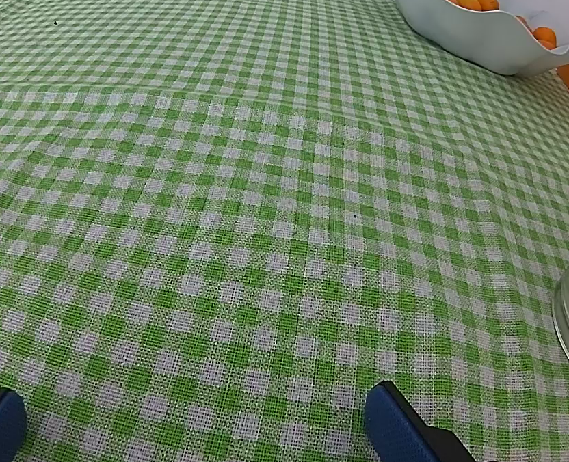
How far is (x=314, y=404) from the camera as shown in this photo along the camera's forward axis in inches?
4.64

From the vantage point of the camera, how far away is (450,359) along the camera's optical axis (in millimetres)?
135

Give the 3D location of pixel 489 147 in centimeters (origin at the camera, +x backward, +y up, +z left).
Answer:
(-23.1, 5.2, -12.6)

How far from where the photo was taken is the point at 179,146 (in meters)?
0.186

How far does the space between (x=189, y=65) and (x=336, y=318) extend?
181 millimetres

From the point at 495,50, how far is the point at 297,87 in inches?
7.07

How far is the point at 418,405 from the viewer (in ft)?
0.400

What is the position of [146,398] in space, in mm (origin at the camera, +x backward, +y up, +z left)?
(-110, -48, 39)

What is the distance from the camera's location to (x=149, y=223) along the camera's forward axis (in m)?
0.154

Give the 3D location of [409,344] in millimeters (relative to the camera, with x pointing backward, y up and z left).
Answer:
(-137, -37, -44)

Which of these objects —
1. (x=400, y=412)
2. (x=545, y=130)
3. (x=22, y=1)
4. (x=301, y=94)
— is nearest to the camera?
(x=400, y=412)

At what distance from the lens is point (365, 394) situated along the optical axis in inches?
4.81

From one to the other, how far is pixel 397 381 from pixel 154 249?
9.5 cm

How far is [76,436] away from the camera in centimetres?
9.8

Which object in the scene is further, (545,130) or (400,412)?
(545,130)

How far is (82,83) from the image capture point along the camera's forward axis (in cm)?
21.7

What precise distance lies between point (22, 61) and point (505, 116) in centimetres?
34.0

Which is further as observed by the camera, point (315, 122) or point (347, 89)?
point (347, 89)

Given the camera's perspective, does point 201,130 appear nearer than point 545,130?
Yes

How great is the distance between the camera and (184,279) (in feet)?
0.457

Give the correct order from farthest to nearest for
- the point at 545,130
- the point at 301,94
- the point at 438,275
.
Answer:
the point at 545,130 → the point at 301,94 → the point at 438,275

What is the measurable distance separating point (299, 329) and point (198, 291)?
0.036 metres

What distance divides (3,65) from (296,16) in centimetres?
23.4
